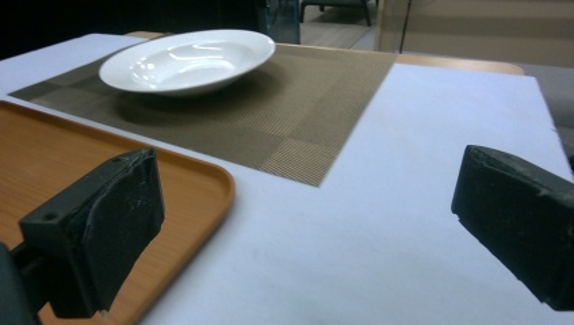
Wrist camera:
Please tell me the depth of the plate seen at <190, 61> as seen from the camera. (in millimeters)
Approximately 425 millimeters.
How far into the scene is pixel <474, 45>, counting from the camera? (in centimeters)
Close to 127.3 centimeters.
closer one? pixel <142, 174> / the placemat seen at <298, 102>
pixel <142, 174>
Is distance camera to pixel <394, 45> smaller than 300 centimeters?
Yes.
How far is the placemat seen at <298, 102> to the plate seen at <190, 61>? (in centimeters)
That's roughly 19.7 centimeters.
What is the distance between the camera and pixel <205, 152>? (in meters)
About 0.262 meters from the camera.
